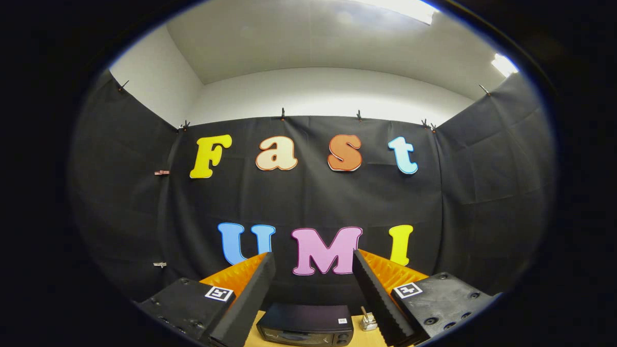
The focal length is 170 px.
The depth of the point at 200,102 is 178.3 cm.
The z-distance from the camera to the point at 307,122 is 103.7 cm.
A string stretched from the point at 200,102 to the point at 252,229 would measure 215.0 cm.
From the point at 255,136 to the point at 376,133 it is 77.7 cm.
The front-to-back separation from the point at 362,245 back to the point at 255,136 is 23.6 cm.
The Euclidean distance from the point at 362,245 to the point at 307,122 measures 88.4 cm.
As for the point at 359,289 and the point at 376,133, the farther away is the point at 376,133.
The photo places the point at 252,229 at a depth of 77.9 cm.
